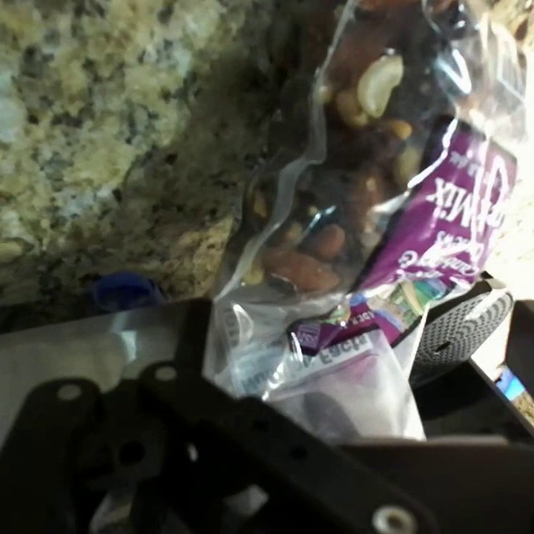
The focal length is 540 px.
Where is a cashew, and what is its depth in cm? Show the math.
Position in the image: (382, 76)
Opposite edges: (363, 110), (394, 55)
Size in the image = √((394 − 363)² + (110 − 55)²) = 63 px
Actual size ≈ 1.6 cm
Depth = focal length × actual size ÷ size in the image = 540 × 1.6 ÷ 63 = 13.7 cm
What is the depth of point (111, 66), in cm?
15.7
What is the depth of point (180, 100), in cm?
17.6
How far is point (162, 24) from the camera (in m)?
0.15
